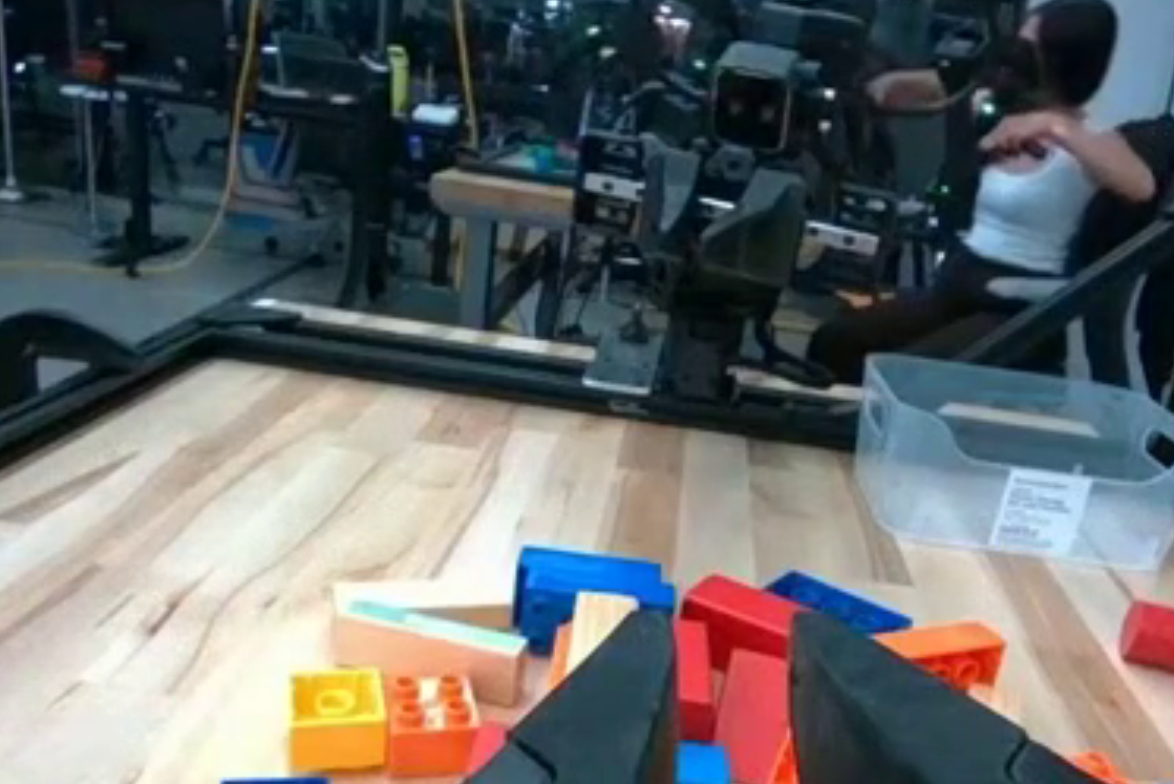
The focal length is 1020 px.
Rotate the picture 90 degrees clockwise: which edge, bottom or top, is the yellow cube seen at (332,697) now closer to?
top
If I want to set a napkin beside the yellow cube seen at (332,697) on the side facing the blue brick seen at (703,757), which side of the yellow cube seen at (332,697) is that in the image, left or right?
right
